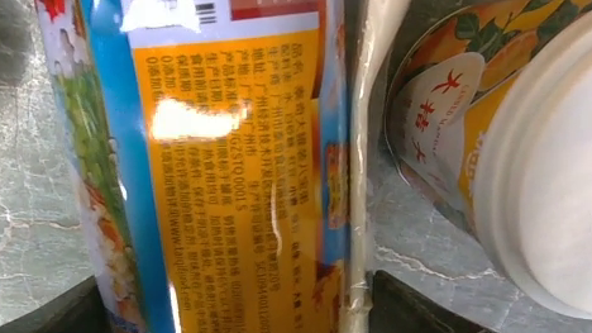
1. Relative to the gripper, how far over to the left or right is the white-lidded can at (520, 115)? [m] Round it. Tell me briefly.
Should be 0.05 m right.
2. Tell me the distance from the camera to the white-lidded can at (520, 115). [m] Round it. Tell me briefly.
Roughly 0.09 m from the viewpoint.
